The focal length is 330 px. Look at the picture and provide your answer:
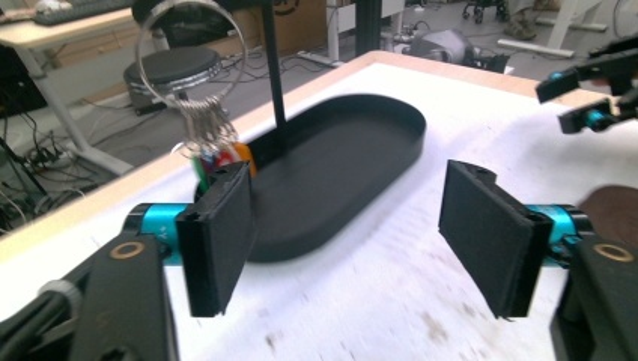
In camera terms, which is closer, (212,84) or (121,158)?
(121,158)

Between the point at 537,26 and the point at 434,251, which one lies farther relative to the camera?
the point at 537,26

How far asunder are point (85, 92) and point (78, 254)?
1.539 metres

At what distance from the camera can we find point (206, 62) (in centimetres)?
105.0

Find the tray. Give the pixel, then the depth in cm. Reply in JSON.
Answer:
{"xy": [407, 127], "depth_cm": 42.5}

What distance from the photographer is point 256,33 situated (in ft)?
8.637

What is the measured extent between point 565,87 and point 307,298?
0.351 m

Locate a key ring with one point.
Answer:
(187, 51)

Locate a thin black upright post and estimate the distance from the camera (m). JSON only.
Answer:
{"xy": [274, 77], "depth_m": 0.349}

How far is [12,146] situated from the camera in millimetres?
1730

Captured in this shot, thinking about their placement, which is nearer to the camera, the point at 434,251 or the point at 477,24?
the point at 434,251

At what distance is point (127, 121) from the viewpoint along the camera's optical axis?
1879mm

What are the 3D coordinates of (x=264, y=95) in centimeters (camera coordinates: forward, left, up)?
(200.9, 33.9, 52.3)

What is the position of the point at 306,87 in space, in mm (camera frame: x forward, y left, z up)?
(594, 24, 168)

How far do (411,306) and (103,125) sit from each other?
2115mm

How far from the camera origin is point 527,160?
36.7 centimetres

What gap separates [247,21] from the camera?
2545mm

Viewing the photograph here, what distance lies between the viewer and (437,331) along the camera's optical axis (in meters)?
0.228

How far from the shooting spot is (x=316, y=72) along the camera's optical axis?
2.233m

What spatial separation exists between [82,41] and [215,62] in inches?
31.59
